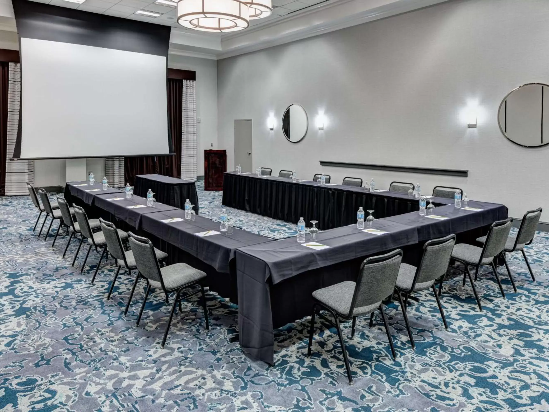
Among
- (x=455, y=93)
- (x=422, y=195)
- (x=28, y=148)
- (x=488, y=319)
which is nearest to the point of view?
(x=488, y=319)

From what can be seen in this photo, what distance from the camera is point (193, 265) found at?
4.28 m

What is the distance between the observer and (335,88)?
990cm

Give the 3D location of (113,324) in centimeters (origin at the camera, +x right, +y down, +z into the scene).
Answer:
(-138, 101, 365)

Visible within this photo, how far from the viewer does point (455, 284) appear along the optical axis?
15.0 ft

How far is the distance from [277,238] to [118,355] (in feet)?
9.67

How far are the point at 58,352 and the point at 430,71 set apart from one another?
761 cm

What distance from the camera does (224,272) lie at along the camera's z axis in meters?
3.56

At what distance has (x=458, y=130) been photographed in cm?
772

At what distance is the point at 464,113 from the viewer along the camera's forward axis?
7616mm

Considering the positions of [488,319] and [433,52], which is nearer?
[488,319]

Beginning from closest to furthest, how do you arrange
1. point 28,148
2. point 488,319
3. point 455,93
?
point 488,319
point 455,93
point 28,148

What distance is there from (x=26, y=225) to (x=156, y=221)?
14.2 feet

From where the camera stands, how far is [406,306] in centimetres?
395

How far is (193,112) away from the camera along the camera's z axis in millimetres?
13276

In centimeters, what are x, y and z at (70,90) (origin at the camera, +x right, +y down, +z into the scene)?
(-481, -274, 1008)

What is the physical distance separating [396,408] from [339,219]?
4.56 metres

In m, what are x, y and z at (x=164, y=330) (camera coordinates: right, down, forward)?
(-0.91, 1.03, 3.51)

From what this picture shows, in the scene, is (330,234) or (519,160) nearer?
(330,234)

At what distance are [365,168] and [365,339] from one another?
643 centimetres

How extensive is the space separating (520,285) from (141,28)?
1028cm

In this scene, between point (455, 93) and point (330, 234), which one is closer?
point (330, 234)

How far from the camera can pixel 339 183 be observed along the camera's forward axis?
33.4 ft
